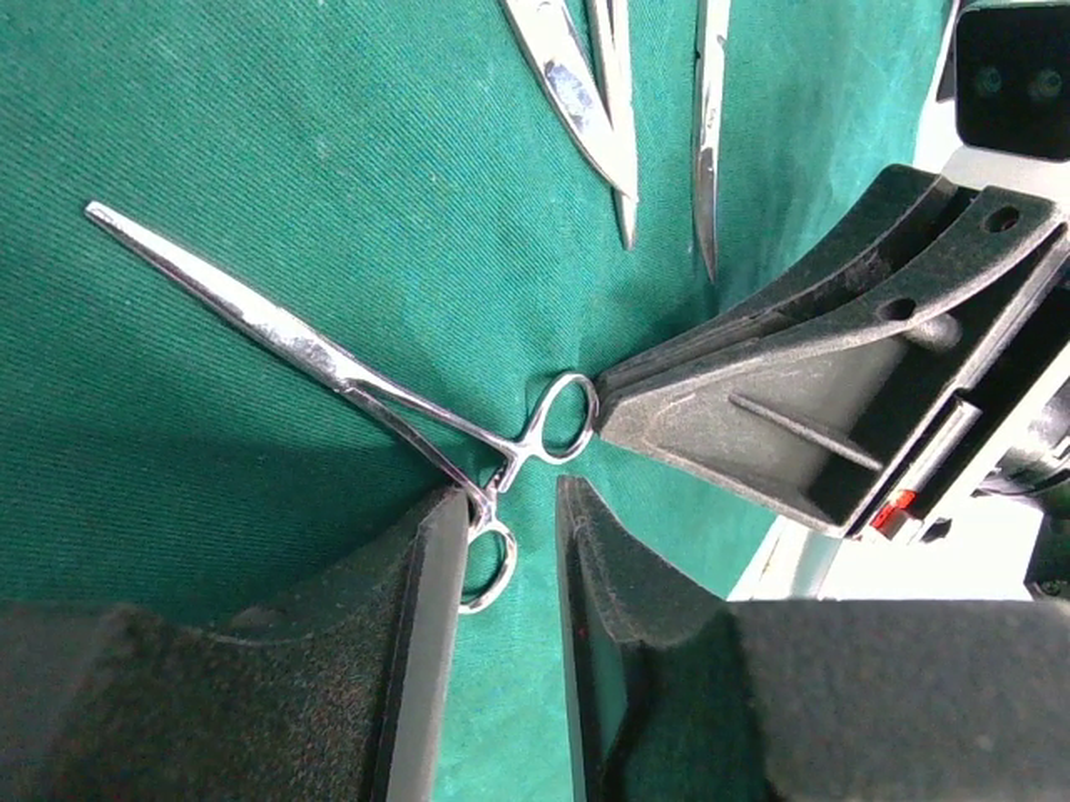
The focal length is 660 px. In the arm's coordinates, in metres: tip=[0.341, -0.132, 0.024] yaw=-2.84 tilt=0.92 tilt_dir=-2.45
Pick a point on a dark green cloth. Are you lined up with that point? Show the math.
Dark green cloth: at (365, 157)
Going straight down, the gripper lands at: (491, 481)
Gap right in the image ≈ -0.023 m
Gap up in the image ≈ 0.075 m
Image right, in the arm's axes = (cos(yaw), sin(yaw)) = (cos(-2.84), sin(-2.84)) = (-0.955, -0.297)
Image up, in the arm's axes = (-sin(yaw), cos(yaw)) = (0.297, -0.955)
Move = gap right · image right + gap up · image up = -0.023 · (-0.955, -0.297) + 0.075 · (0.297, -0.955) = (0.044, -0.065) m
Target = tip + move = (0.341, -0.132) + (0.044, -0.065) = (0.385, -0.197) m
Length of the move = √(0.044² + (-0.065)²) = 0.078 m
Lined up (within 0.02 m)? 0.078 ≥ 0.02, so no
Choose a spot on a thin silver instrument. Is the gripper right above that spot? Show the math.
Thin silver instrument: at (239, 304)
Going straight down, the gripper lands at: (491, 481)
Gap right in the image ≈ -0.046 m
Gap up in the image ≈ 0.059 m
Image right, in the arm's axes = (cos(yaw), sin(yaw)) = (cos(-2.84), sin(-2.84)) = (-0.955, -0.297)
Image up, in the arm's axes = (-sin(yaw), cos(yaw)) = (0.297, -0.955)
Move = gap right · image right + gap up · image up = -0.046 · (-0.955, -0.297) + 0.059 · (0.297, -0.955) = (0.061, -0.043) m
Target = tip + move = (0.341, -0.132) + (0.061, -0.043) = (0.402, -0.175) m
Length of the move = √(0.061² + (-0.043)²) = 0.075 m
Lined up (within 0.02 m)? 0.075 ≥ 0.02, so no
